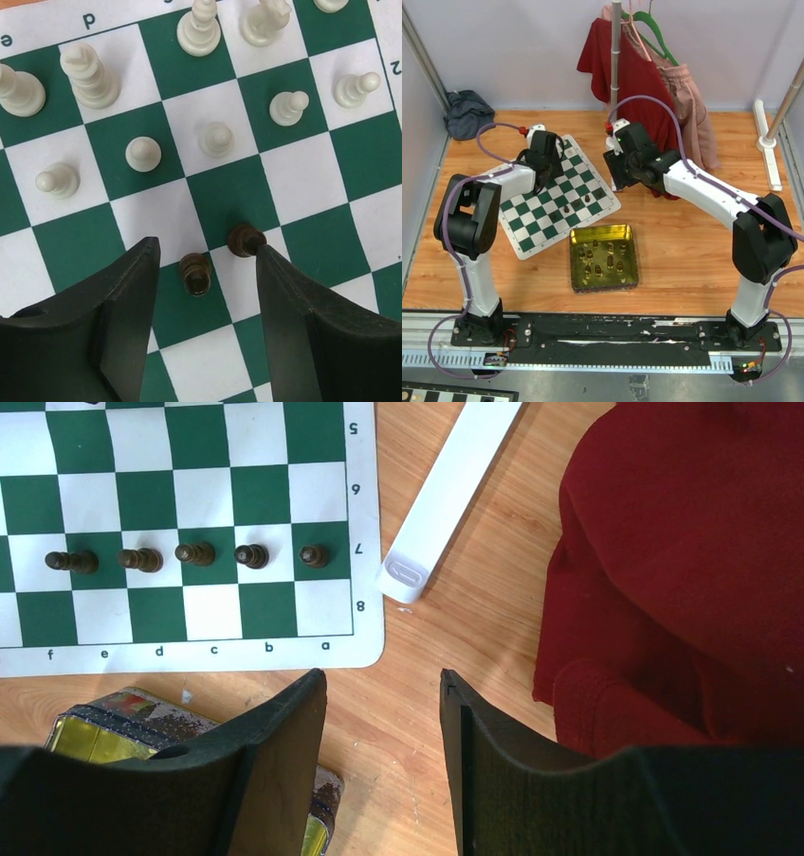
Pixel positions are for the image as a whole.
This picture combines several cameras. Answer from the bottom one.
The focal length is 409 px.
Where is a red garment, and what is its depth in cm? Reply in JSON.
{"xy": [683, 574], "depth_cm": 14.8}
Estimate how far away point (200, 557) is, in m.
0.25
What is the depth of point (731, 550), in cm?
13.4
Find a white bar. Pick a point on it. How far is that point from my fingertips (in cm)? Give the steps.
Where the fingertips would meet: at (382, 680), depth ≈ 14.9 cm
White bar: at (445, 496), depth ≈ 24.1 cm
Forward = object depth - fingertip depth = 24.1 - 14.9 = 9.2 cm
Right of the fingertips ≈ 3.4 cm
Down from the fingertips ≈ -9.6 cm
Straight-line distance = sqrt(forward^2 + right^2 + down^2) = sqrt(9.2^2 + 3.4^2 + (-9.6)^2) = 13.7 cm
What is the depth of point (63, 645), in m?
0.27
